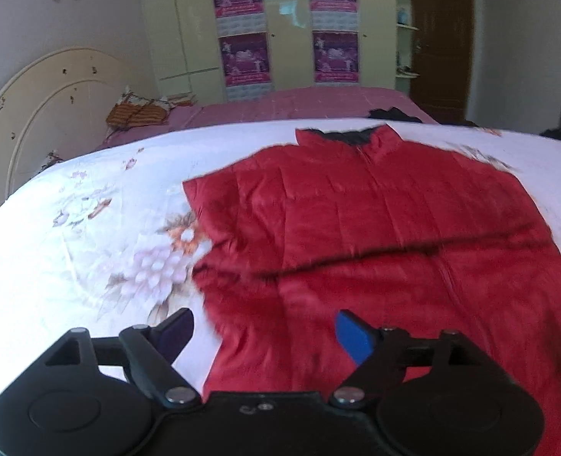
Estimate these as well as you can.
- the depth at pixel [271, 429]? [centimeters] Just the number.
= 5.0
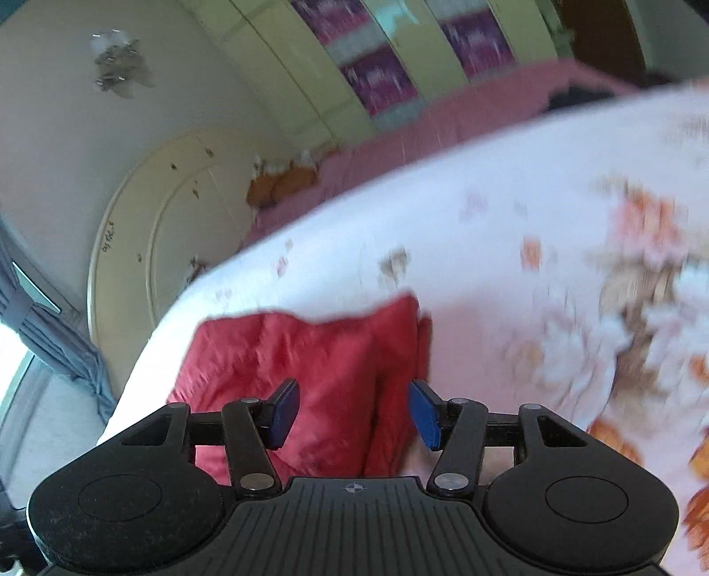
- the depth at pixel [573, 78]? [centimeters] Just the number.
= 100.4
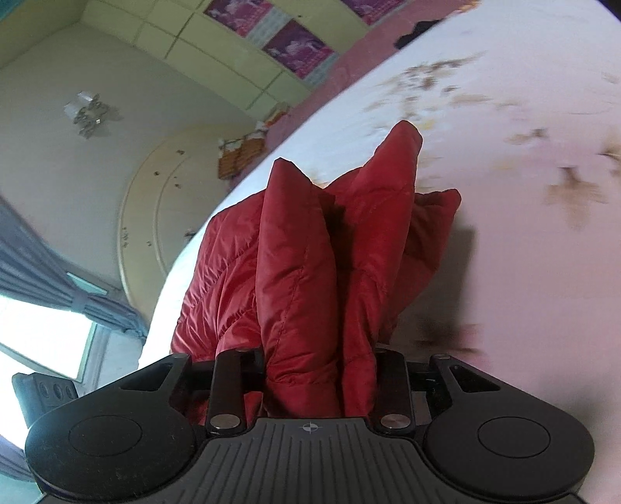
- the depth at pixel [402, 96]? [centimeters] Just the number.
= 34.7
